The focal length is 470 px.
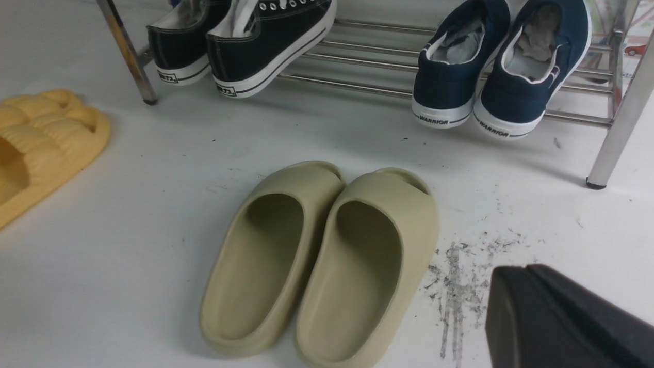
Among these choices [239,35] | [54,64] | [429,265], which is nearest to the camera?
[429,265]

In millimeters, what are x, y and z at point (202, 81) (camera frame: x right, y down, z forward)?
(-210, -173, 793)

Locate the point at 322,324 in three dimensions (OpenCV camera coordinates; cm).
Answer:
(-0.4, 13.4, 44.4)

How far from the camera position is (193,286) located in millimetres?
513

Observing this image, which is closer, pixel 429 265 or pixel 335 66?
pixel 429 265

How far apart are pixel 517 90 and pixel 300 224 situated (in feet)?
0.849

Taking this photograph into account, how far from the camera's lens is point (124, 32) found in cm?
65.2

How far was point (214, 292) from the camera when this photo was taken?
47.1 cm

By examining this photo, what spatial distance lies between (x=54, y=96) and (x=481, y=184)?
0.660m

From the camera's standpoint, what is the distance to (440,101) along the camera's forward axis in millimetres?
501

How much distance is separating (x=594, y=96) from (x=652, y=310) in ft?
1.065

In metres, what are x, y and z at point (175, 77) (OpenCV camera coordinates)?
(-0.207, -0.145, 0.640)

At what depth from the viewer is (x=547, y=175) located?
1.848ft

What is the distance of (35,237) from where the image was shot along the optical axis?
591 millimetres

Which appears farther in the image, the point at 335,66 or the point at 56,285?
the point at 335,66

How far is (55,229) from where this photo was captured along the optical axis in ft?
1.958

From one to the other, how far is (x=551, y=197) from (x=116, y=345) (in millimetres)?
499

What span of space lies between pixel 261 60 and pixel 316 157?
0.147 meters

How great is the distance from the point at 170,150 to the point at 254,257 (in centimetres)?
26.6

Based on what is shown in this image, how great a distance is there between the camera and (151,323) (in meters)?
0.487

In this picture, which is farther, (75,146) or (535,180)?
(75,146)

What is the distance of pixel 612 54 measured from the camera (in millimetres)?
596

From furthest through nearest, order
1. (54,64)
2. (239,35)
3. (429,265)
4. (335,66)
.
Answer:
(54,64) → (335,66) → (239,35) → (429,265)
